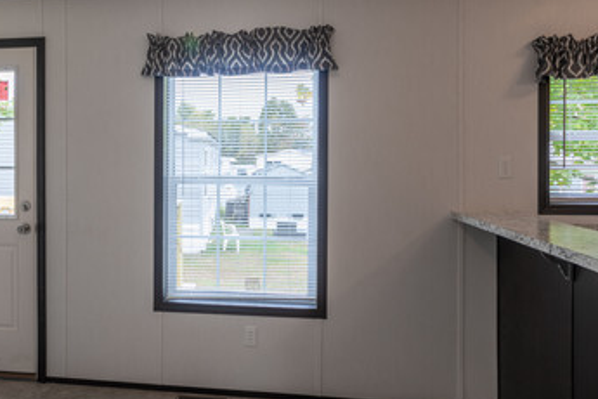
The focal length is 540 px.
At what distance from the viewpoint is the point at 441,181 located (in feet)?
10.7

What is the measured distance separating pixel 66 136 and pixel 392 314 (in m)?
2.25

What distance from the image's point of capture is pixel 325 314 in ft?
10.8

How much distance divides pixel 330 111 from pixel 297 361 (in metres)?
1.49

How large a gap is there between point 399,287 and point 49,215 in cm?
218

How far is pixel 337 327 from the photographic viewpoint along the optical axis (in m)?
3.30

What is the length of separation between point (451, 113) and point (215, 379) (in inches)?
82.3

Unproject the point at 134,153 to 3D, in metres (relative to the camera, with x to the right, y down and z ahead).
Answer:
(-1.03, -0.28, 3.22)

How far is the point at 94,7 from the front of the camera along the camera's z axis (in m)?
3.14

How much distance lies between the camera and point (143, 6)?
10.3ft

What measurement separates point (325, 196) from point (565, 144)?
134cm

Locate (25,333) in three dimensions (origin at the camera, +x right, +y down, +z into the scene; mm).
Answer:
(-1766, 873, 3289)

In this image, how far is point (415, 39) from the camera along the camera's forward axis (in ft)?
10.5

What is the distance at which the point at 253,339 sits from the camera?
10.8 feet

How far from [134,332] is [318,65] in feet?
6.46

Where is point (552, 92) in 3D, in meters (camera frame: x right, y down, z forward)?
(1.37, -0.60, 3.24)

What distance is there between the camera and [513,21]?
3.20 meters

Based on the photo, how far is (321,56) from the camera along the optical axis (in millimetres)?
3111
